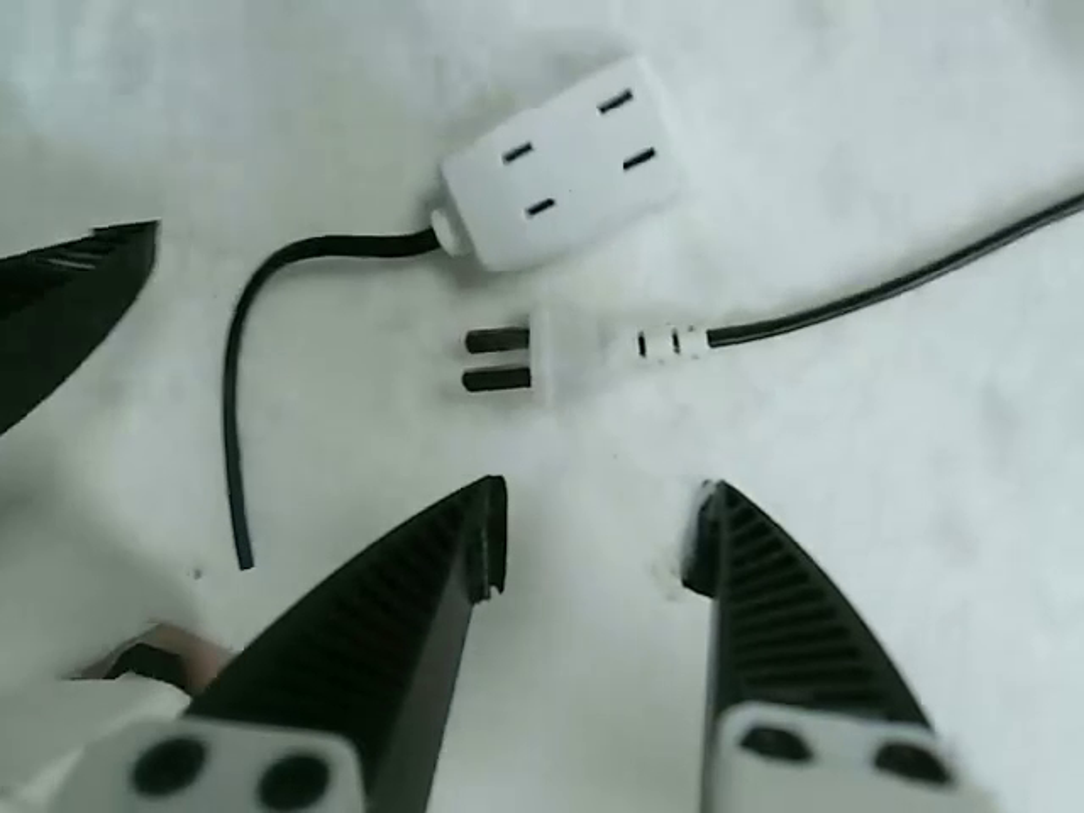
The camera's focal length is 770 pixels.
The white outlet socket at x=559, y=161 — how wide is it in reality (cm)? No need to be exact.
3 centimeters.
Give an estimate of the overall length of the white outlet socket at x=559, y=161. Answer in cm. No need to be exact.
5 centimeters.
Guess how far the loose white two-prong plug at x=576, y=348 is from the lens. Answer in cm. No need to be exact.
18 centimeters.
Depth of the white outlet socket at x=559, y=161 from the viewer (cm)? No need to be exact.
17 centimeters.
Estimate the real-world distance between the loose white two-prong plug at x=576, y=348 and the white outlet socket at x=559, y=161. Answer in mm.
43 millimeters.
